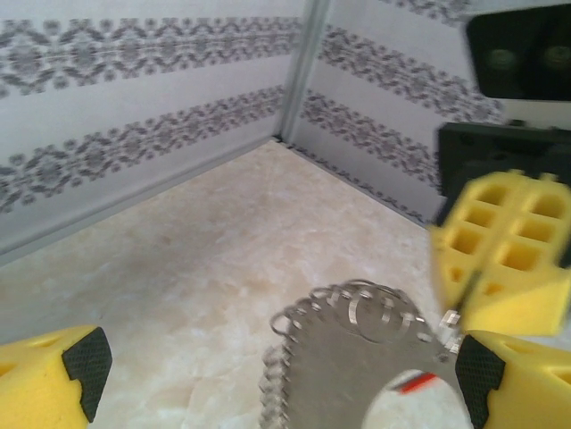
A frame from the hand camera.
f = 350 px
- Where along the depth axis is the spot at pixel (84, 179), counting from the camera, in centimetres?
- About 46.8 cm
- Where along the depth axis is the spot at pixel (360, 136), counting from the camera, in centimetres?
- About 74.6 cm
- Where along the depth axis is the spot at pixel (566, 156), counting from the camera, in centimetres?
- About 13.4 cm
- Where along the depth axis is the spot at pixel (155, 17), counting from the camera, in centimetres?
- About 43.3 cm
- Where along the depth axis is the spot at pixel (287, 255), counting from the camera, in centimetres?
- About 51.5 cm
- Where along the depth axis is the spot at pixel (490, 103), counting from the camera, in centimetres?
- About 58.9 cm
